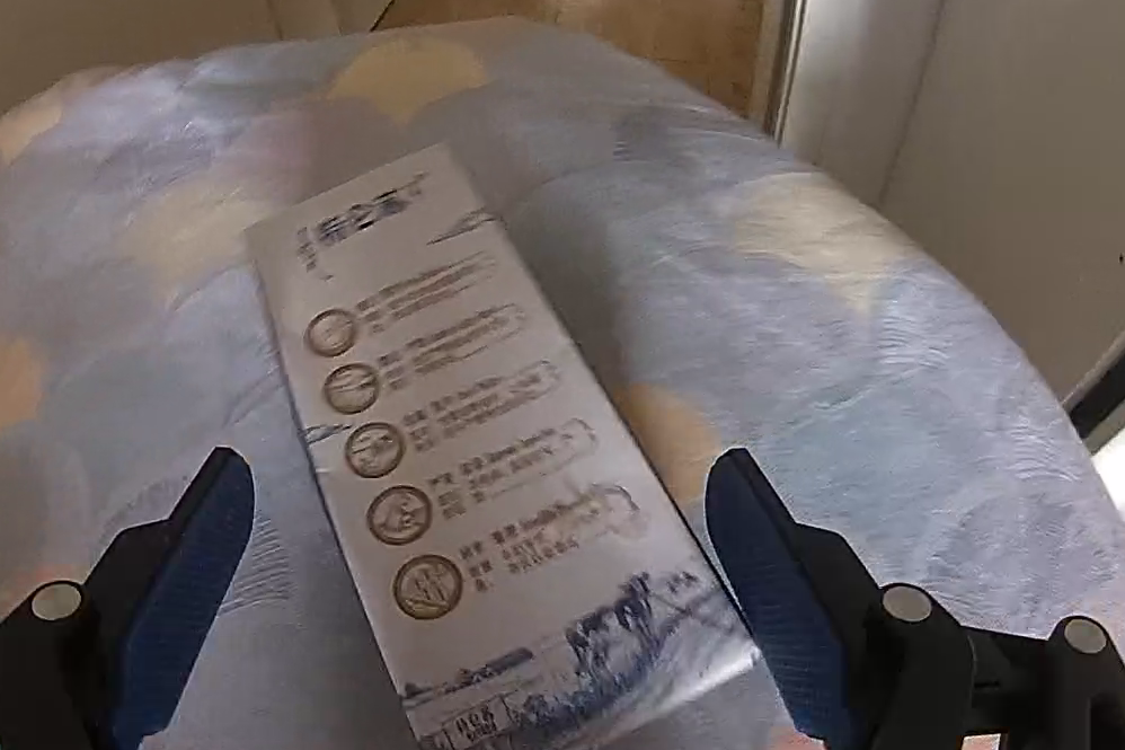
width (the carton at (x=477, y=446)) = 2 in
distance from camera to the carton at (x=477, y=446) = 5 in
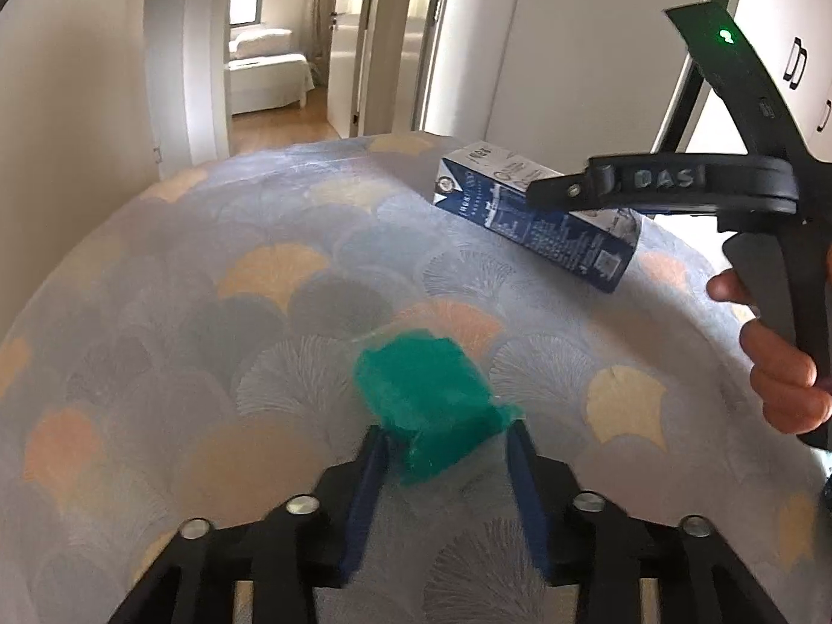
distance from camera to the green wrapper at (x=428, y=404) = 5 in
